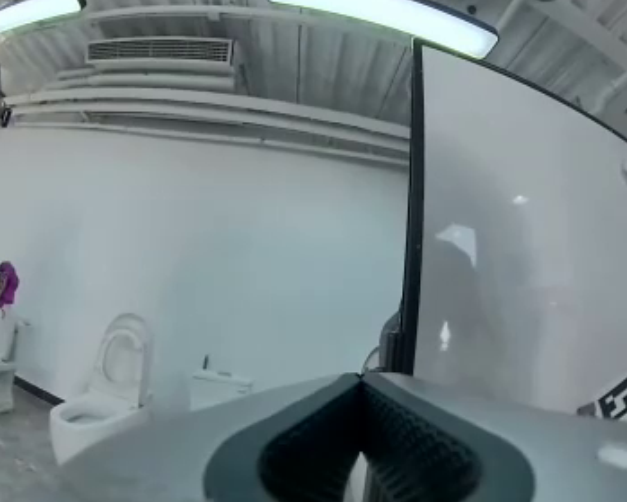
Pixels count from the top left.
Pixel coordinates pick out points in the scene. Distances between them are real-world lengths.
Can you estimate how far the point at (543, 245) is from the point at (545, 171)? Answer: The distance separating the point at (545, 171) and the point at (543, 245) is roughly 0.15 m.
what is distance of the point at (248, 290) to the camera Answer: The distance from the camera to the point at (248, 290) is 1.96 m.
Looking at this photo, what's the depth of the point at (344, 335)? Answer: The depth of the point at (344, 335) is 1.93 m.
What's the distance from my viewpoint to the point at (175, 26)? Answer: The point at (175, 26) has a depth from the camera of 1.45 m.
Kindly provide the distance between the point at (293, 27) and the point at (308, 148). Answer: The estimated distance from the point at (308, 148) to the point at (293, 27) is 0.91 m.
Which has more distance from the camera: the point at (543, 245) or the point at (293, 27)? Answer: Comparing the point at (293, 27) with the point at (543, 245), the object at greater depth is the point at (293, 27).
